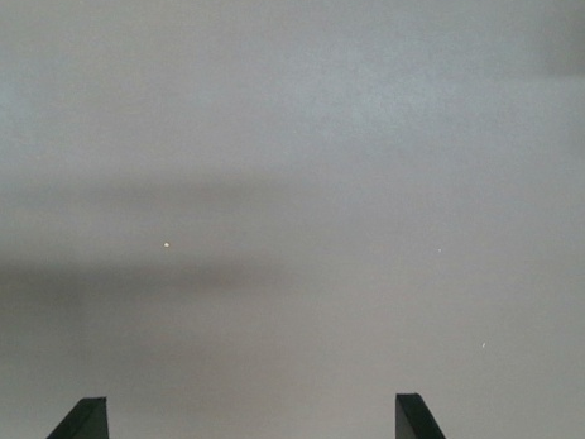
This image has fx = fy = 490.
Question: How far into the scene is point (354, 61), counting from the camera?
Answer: Depth: 52.8 cm.

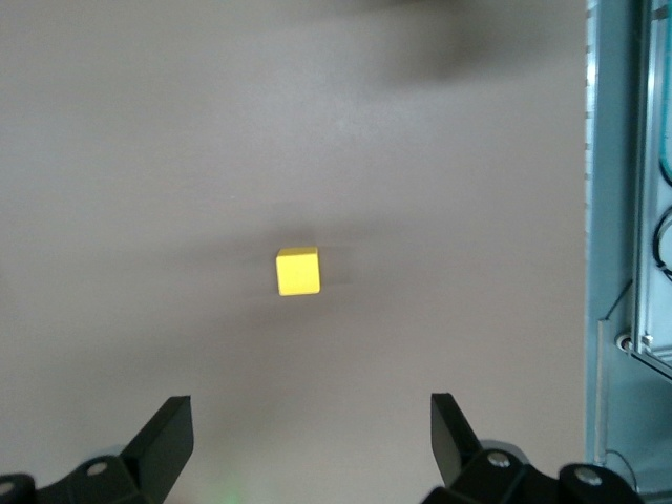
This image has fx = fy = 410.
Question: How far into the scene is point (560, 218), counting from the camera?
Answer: Depth: 54.5 cm.

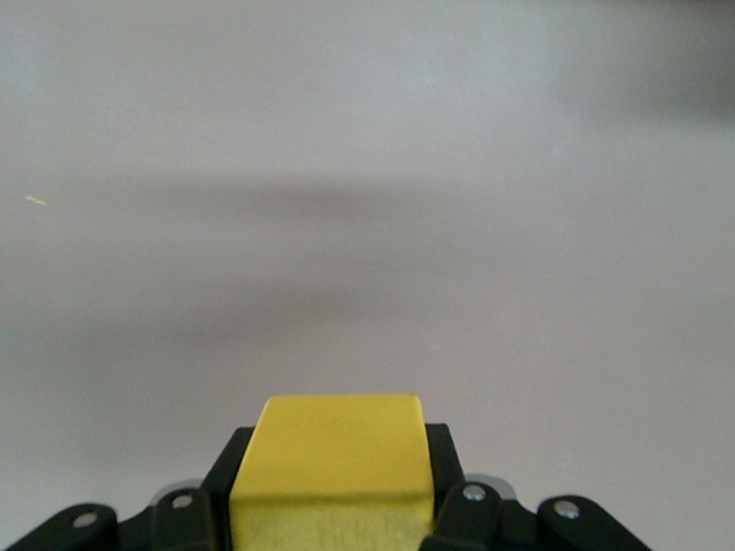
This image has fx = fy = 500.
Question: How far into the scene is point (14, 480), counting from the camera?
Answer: Depth: 53.9 cm.

